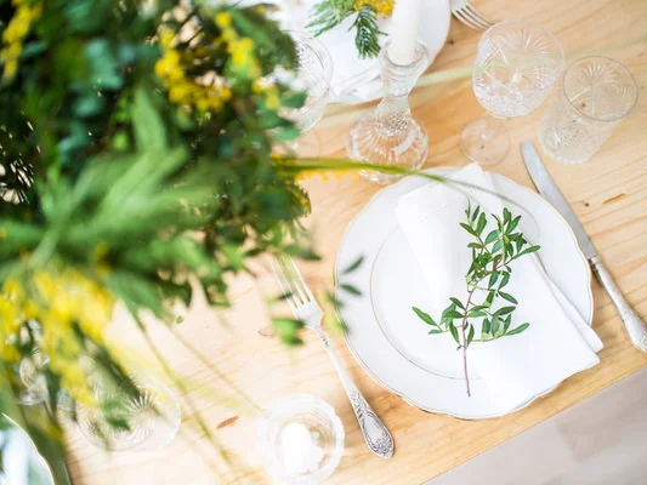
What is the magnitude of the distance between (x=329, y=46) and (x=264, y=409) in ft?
1.76

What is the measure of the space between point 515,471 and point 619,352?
22 cm

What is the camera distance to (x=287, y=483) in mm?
726

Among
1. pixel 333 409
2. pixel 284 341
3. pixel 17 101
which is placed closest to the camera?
pixel 284 341

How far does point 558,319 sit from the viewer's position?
0.74 meters

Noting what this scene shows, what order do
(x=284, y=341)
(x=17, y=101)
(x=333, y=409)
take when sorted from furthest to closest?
(x=333, y=409)
(x=17, y=101)
(x=284, y=341)

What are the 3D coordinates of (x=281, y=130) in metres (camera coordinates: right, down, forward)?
(-0.03, -0.08, 0.39)

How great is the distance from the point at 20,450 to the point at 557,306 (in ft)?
2.33

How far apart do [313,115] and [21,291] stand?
44 centimetres

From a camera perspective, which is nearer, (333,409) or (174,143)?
(174,143)

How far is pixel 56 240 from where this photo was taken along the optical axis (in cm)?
31

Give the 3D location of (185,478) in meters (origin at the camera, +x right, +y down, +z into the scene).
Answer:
(-0.18, 0.31, 0.74)

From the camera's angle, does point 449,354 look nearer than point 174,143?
No

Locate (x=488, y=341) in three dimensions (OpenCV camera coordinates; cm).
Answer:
(21, 13, 72)

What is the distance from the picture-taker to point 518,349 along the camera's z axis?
0.73 meters

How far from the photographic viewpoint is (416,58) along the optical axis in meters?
0.71

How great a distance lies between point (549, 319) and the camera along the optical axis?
2.44 ft

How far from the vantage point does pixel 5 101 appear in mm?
388

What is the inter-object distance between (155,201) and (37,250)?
3.2 inches

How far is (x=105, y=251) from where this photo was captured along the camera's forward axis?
331mm

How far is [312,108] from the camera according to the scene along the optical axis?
2.23 feet

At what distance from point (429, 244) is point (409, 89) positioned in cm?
21

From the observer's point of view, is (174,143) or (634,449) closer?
(174,143)
